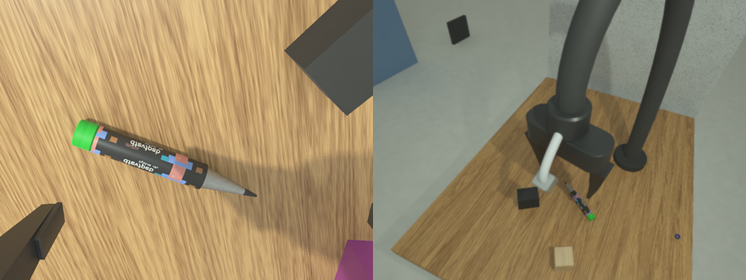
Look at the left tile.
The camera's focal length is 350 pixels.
**Question:** How far must the end effector move forward until its tips are level with the marker at (152, 158)?
Options: 4.5cm | 8.0cm
**Answer:** 8.0cm

**Question:** Give the lateral move that would center the gripper on the marker at (152, 158).
Options: right by 3.0cm | left by 3.0cm
**Answer:** left by 3.0cm

**Question:** How far must the arm move sideways so the gripper is aligned with the block at (339, 53)?
Options: left by 5.5cm | right by 5.5cm
**Answer:** right by 5.5cm

